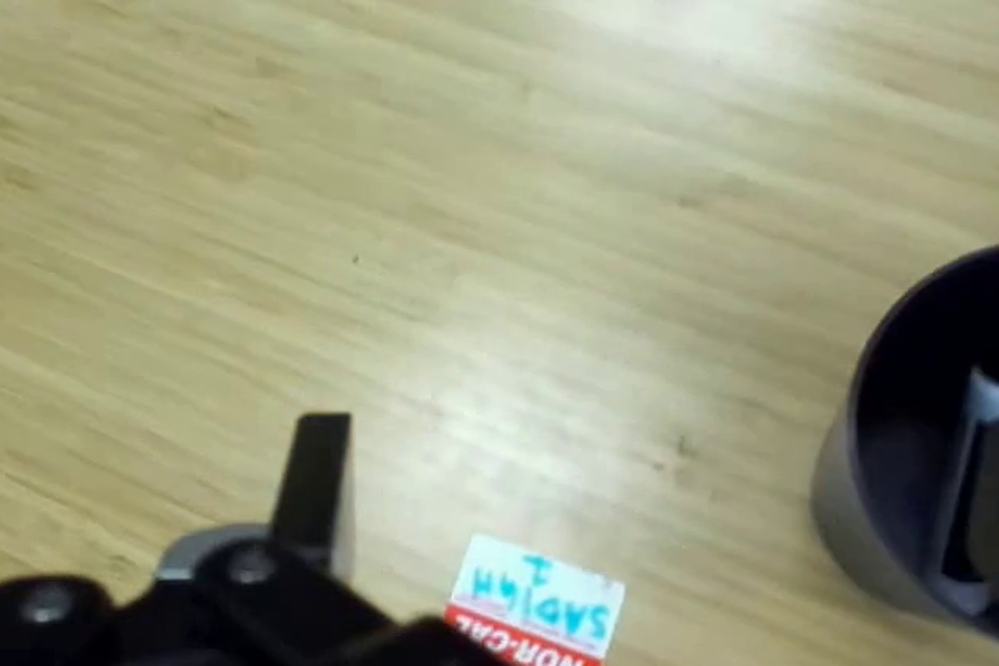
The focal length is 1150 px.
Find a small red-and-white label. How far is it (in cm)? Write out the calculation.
Location: (537, 605)
Endpoints: (453, 588), (609, 644)
Size in pixels = sqrt((609 - 453)^2 + (644 - 588)^2) = 166 px
Physical size: about 5.1 cm
Depth = focal length * physical size / size in pixels = 1150 * 5.1 / 166 = 35.3 cm
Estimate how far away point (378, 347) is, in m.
0.383
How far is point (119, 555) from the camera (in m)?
0.379
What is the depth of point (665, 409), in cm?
36.3
